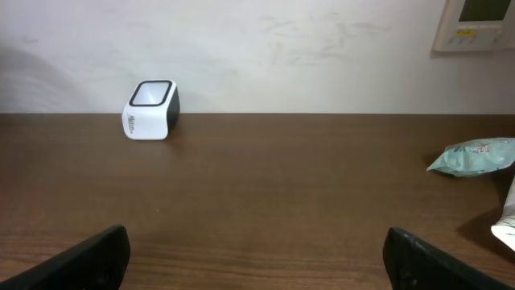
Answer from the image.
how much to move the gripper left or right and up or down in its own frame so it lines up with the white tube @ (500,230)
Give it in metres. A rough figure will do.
The in-plane displacement from the gripper axis to the white tube @ (500,230) amounts to 0.26 m to the right and 0.12 m down.
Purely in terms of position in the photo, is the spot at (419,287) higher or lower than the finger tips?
The spot at (419,287) is lower in the photo.
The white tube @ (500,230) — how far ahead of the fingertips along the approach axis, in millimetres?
Still 140 mm.
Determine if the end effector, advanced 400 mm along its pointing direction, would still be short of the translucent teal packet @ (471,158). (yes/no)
No.
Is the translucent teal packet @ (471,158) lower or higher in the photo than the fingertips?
The translucent teal packet @ (471,158) is higher in the photo.
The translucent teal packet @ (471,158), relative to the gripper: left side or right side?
Right, judging by the image.
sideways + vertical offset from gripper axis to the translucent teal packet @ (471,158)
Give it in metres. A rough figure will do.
In the gripper's own frame, pointing the fingers straight at the translucent teal packet @ (471,158) calls for a shift of 0.31 m to the right and 0.10 m down.
